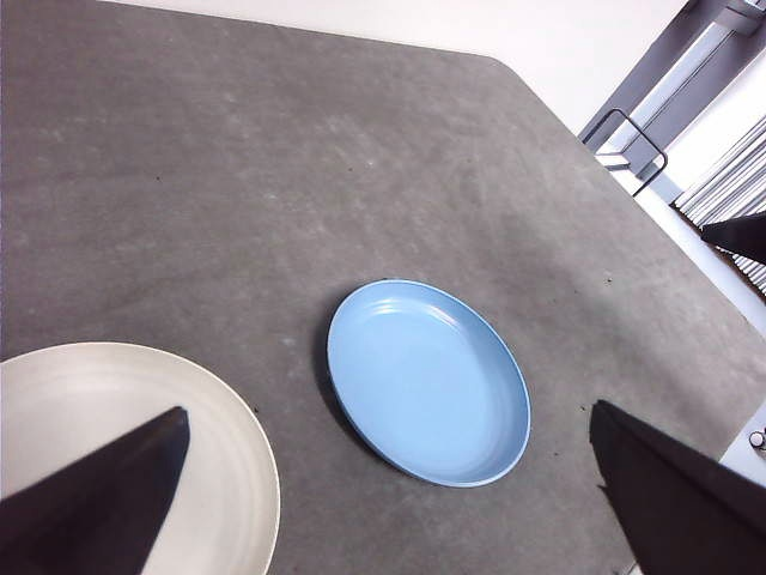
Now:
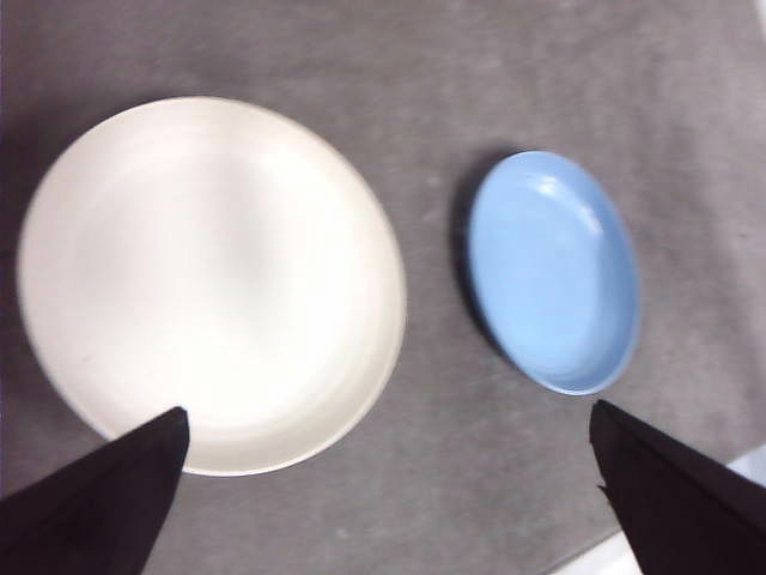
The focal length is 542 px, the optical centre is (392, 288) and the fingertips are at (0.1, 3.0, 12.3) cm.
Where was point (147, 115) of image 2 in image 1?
out of view
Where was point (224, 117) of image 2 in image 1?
[65, 360]
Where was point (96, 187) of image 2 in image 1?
out of view
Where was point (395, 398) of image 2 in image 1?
[303, 561]
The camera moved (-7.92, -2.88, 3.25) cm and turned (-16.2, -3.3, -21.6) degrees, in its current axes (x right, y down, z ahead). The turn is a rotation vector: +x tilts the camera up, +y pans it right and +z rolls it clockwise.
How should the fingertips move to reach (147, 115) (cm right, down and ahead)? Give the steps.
Match in image 1: out of view, so can't triangulate
Depth ≈ 28.1 cm
Right of the camera = (x - centre x) · depth / focal length = (147 - 392) · 28.1 / 542 = -12.7 cm
Down from the camera = (y - centre y) · depth / focal length = (115 - 288) · 28.1 / 542 = -9.0 cm
From the fingertips = (right, down, depth) - fingertips = (-12.7, -9.0, 28.1) - (0.1, 3.0, 12.3) = (-12.8, -12.0, 15.8) cm
Would the fingertips close on that exact spot? no
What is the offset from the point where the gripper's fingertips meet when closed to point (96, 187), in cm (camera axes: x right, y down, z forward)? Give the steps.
Match in image 1: out of view, so can't triangulate
Depth ≈ 27.3 cm
Right of the camera = (x - centre x) · depth / focal length = (96 - 392) · 27.3 / 542 = -14.9 cm
Down from the camera = (y - centre y) · depth / focal length = (187 - 288) · 27.3 / 542 = -5.1 cm
From the fingertips = (right, down, depth) - fingertips = (-14.9, -5.1, 27.3) - (0.1, 3.0, 12.3) = (-15.0, -8.1, 15.0) cm
Would the fingertips close on that exact spot? no
